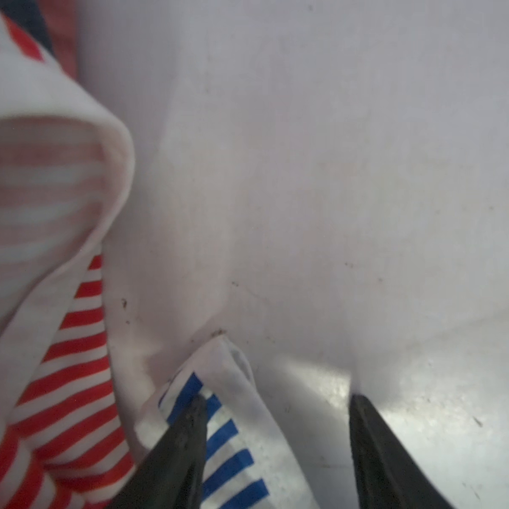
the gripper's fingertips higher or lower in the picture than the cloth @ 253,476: higher
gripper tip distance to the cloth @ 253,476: 2 centimeters
